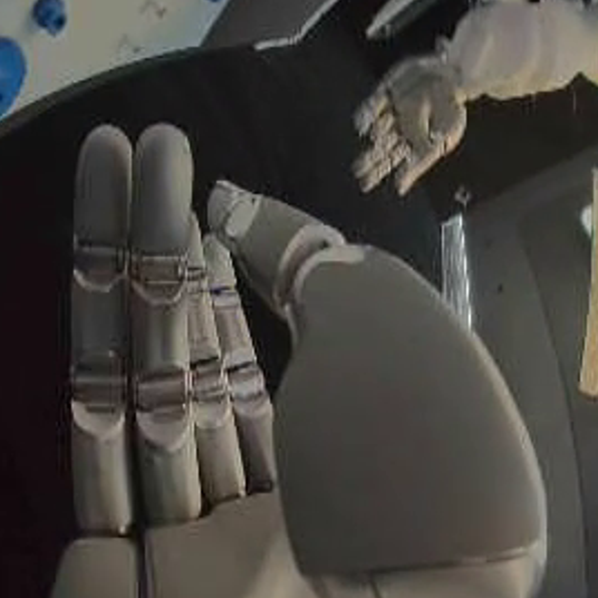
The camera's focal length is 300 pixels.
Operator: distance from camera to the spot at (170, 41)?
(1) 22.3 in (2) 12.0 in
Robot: (2)
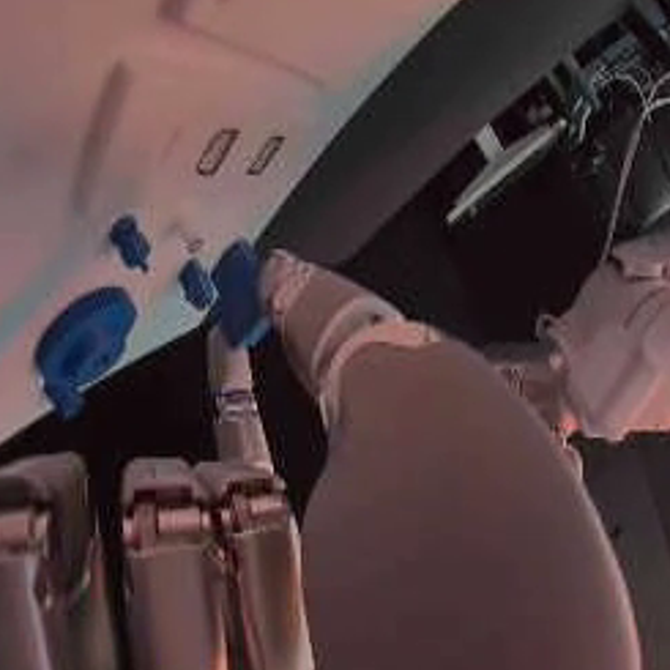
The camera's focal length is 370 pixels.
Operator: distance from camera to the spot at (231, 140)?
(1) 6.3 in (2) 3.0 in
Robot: (1)
